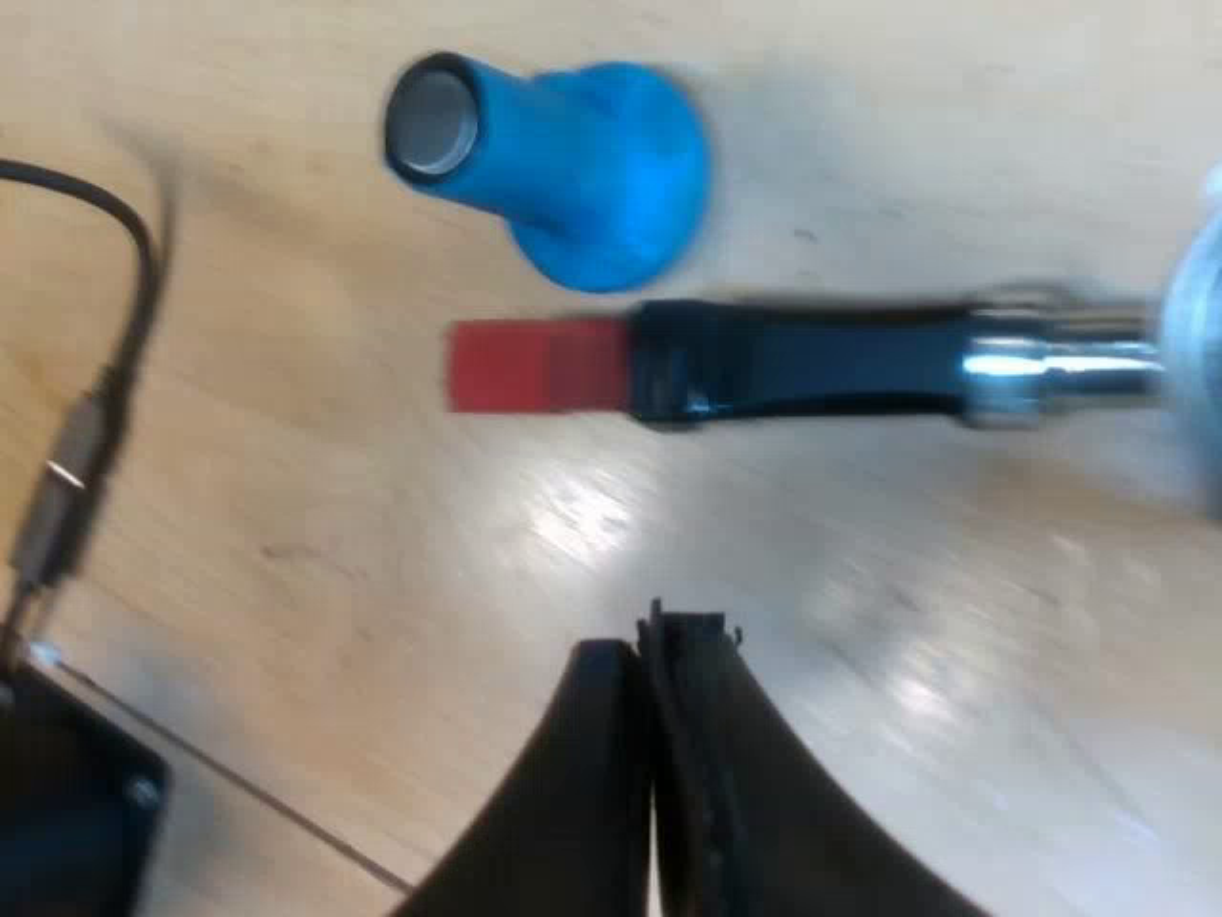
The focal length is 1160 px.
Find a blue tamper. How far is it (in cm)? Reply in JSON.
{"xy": [566, 172], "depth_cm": 24.3}
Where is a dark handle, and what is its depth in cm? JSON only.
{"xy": [802, 360], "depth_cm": 23.7}
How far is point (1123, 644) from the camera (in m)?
0.23
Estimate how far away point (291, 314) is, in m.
0.33
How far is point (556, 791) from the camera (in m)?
0.08
